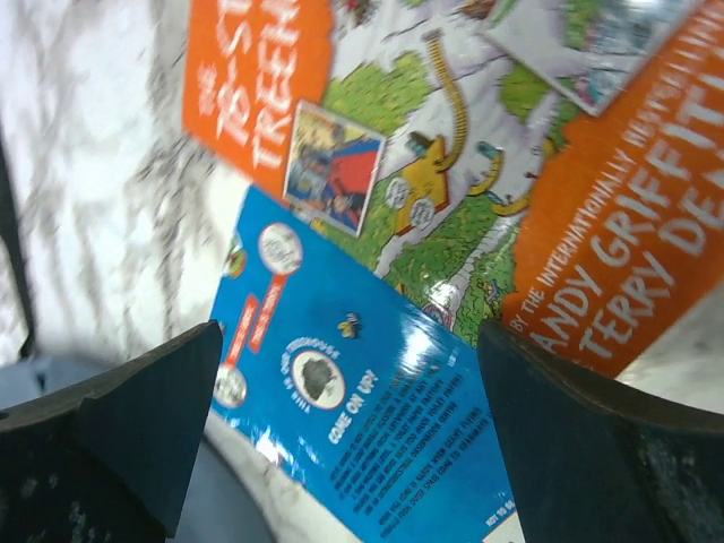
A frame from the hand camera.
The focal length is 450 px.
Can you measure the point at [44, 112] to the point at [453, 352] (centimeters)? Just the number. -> 31.9
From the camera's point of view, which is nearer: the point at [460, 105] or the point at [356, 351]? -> point at [460, 105]
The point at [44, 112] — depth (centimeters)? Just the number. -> 29.9
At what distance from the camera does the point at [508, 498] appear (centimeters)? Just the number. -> 16.6
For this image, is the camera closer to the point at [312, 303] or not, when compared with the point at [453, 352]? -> no
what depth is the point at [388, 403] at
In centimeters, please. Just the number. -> 18.2
